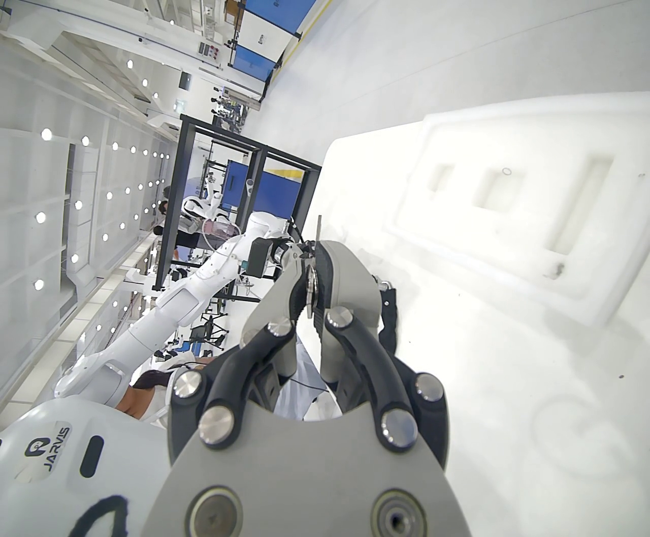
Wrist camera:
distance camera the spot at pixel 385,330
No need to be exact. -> Depth: 0.43 m.
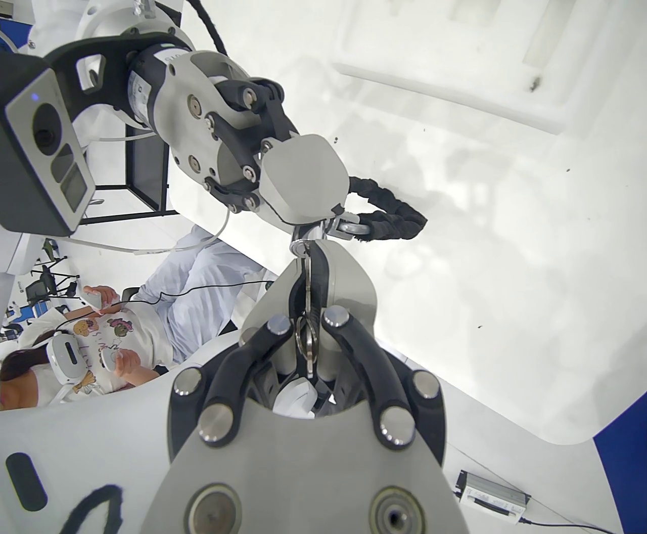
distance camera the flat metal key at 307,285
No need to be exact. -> Depth: 0.11 m.
